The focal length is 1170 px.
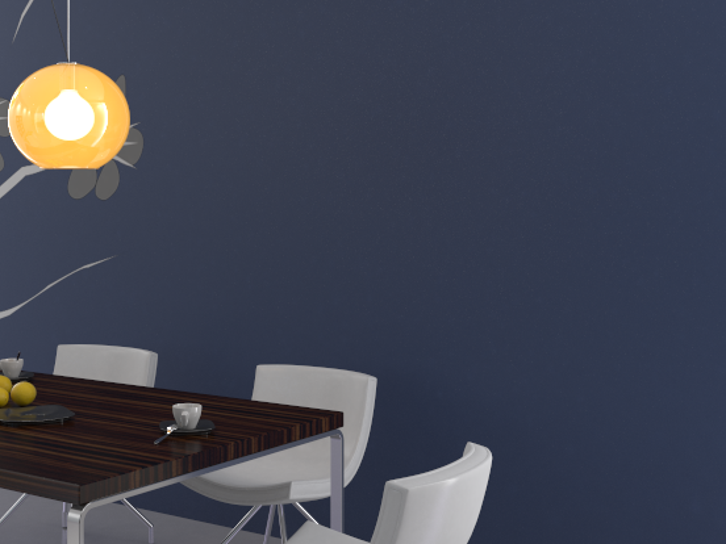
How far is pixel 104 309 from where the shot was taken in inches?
213

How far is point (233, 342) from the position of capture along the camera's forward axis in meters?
5.02

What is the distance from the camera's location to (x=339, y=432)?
11.7ft

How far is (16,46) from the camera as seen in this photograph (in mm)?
5646

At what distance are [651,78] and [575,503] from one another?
1.51m

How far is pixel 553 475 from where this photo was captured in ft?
14.1

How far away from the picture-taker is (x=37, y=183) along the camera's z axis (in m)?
5.62

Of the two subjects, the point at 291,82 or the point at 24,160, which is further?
the point at 24,160

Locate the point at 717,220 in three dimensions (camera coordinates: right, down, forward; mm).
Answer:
(1156, -173, 3939)

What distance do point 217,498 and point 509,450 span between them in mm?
1124

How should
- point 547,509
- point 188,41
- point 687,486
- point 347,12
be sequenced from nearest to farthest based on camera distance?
point 687,486
point 547,509
point 347,12
point 188,41

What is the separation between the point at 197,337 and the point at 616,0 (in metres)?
2.27

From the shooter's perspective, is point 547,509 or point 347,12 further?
point 347,12

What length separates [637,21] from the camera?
404 centimetres

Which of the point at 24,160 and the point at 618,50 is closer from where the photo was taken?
the point at 618,50

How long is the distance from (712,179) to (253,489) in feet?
5.98

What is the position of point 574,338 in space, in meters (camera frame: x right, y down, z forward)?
(0.74, 0.23, 4.22)

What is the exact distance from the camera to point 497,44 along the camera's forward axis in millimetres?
4306

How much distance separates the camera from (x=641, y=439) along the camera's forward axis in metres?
4.12

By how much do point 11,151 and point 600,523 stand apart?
333cm

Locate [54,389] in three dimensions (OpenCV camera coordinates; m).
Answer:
(-1.05, 0.40, 3.93)

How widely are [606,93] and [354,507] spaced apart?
75.0 inches

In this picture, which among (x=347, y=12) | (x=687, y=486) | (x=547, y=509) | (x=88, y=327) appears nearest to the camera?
(x=687, y=486)
